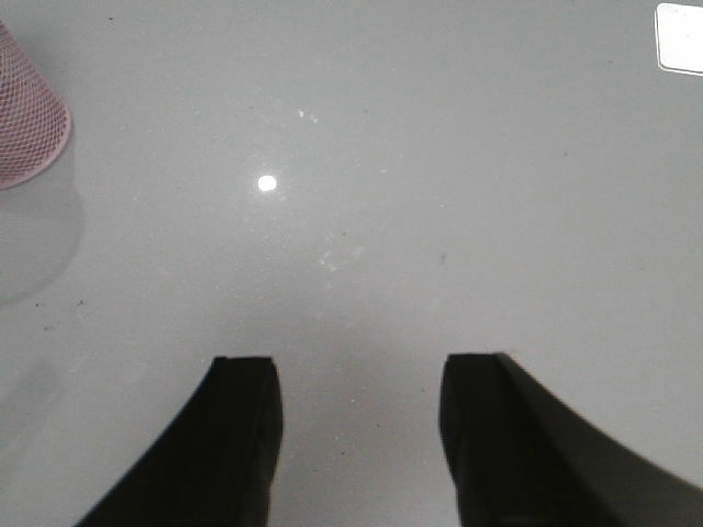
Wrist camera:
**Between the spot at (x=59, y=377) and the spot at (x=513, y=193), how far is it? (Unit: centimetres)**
approx 26.9 centimetres

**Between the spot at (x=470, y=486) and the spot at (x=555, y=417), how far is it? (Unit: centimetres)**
approx 1.8 centimetres

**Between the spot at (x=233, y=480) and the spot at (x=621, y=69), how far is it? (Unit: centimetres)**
approx 37.8 centimetres

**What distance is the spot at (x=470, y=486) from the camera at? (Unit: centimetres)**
Estimated at 8.8 centimetres.

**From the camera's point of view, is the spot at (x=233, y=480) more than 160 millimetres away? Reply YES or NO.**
NO.

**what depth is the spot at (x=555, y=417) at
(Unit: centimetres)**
Approximately 8.4 centimetres.

